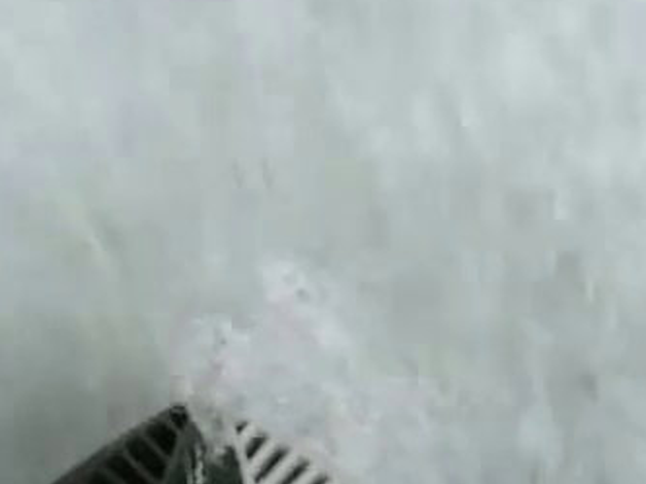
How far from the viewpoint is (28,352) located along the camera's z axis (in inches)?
8.85

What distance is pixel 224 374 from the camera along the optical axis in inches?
8.45

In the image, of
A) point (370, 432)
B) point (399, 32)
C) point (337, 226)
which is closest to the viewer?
point (370, 432)

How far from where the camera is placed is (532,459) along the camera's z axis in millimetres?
197

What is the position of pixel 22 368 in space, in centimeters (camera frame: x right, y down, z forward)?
(-7.8, 3.3, 22.3)

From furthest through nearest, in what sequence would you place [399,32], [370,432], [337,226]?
[399,32] > [337,226] > [370,432]

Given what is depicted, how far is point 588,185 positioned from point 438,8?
0.240ft

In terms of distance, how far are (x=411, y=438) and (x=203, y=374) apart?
53mm

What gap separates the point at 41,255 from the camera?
0.786 feet

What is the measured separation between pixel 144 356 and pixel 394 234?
72 mm

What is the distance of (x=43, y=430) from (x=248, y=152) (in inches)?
3.69

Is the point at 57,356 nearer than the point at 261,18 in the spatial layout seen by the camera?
Yes

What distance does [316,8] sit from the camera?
272 millimetres

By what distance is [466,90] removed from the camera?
250mm

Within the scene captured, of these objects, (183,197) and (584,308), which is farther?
(183,197)

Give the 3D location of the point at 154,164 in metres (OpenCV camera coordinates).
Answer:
(-0.048, -0.022, 0.250)

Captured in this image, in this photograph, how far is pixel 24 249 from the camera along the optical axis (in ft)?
0.790

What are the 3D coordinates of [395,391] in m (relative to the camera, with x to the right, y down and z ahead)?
(0.017, 0.036, 0.208)

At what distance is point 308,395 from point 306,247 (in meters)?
0.041

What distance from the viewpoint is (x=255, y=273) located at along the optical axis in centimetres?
22.9

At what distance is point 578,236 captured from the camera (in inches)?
8.81
